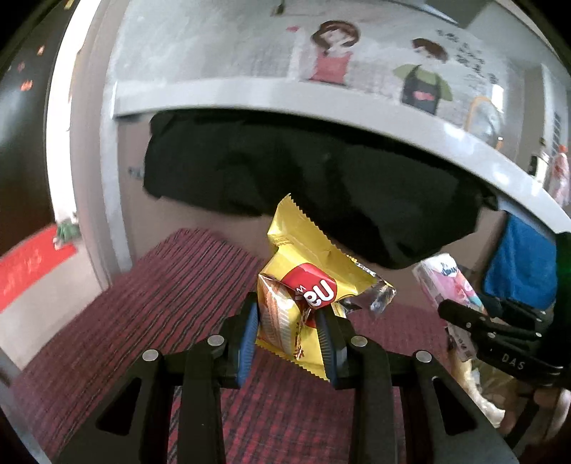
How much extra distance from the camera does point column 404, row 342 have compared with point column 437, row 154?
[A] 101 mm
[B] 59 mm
B
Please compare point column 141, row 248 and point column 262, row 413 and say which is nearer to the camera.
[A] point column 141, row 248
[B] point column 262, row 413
B
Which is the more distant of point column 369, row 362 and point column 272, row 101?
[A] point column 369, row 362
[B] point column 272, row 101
B
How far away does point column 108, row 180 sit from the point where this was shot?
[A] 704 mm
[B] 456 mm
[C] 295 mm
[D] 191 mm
B
